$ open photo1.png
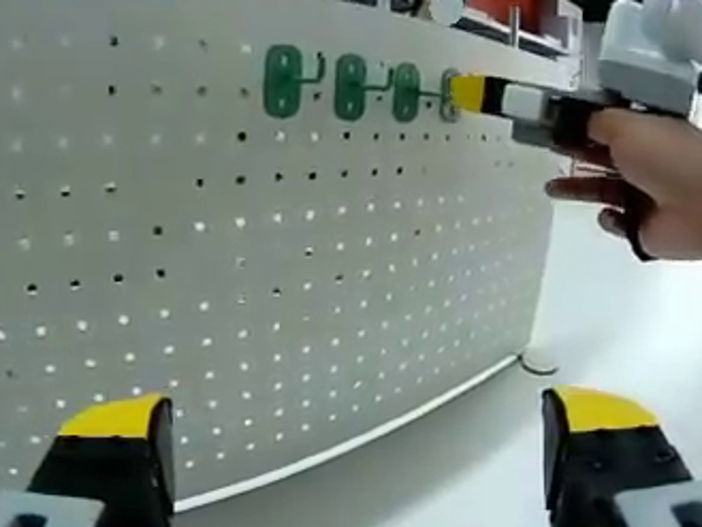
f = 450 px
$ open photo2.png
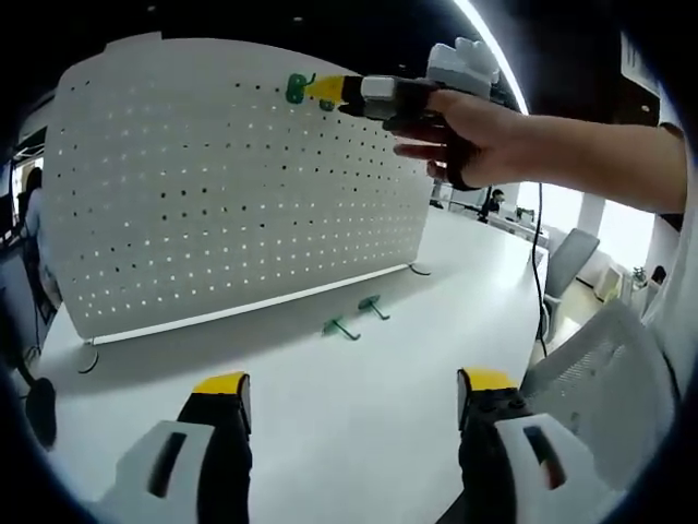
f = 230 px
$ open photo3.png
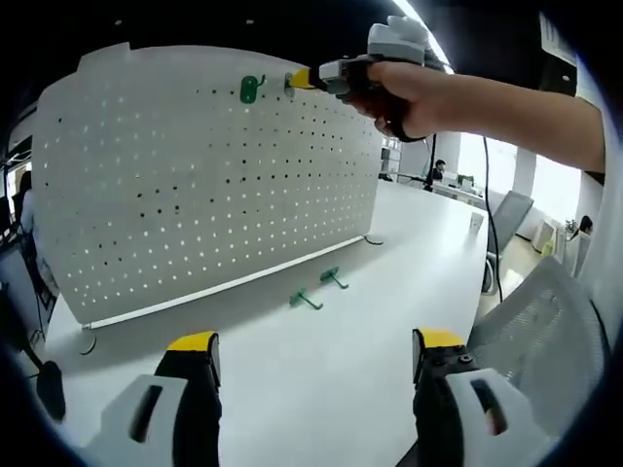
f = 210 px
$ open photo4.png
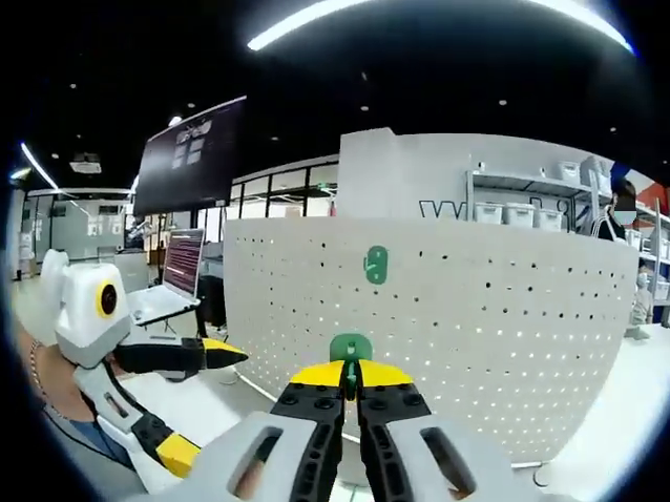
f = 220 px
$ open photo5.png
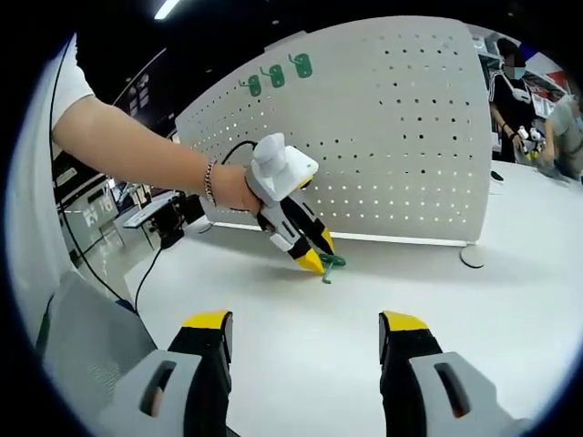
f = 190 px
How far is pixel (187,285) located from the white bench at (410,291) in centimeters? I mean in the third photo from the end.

Approx. 39.2 centimetres.

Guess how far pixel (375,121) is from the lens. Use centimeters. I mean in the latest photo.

Approx. 23.2 centimetres.

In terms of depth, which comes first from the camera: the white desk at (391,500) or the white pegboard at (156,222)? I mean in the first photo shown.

The white pegboard.

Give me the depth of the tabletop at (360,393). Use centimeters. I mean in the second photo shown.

Approx. 22.4 centimetres.

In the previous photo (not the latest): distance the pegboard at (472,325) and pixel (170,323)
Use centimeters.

Approx. 123.1 centimetres.

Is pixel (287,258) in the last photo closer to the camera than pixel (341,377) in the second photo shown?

No.

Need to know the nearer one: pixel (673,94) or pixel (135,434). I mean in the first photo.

Pixel (135,434).

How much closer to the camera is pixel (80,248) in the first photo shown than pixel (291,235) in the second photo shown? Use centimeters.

11.0 centimetres.

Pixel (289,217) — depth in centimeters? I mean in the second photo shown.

Approx. 30.9 centimetres.

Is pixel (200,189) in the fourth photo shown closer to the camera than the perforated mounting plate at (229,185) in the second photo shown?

No.

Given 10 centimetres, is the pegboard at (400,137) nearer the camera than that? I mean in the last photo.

No.

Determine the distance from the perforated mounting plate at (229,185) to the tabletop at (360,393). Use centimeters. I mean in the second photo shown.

Approx. 28.0 centimetres.

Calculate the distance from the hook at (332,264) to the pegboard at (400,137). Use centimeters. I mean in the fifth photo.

Approx. 22.0 centimetres.

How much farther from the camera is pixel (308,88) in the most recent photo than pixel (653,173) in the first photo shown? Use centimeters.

4.5 centimetres.

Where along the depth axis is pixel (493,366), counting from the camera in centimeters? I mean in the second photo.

Approx. 27.2 centimetres.

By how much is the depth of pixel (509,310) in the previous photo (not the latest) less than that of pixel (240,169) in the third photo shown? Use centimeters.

9.9 centimetres.

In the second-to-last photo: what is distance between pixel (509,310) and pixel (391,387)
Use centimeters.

Approx. 19.2 centimetres.

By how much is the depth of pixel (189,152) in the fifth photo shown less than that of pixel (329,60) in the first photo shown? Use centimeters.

4.8 centimetres.

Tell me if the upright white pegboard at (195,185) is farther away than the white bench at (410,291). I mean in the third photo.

No.

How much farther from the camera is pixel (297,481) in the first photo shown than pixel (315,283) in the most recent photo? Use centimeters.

8.3 centimetres.

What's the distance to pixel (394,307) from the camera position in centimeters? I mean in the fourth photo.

Approx. 24.7 centimetres.

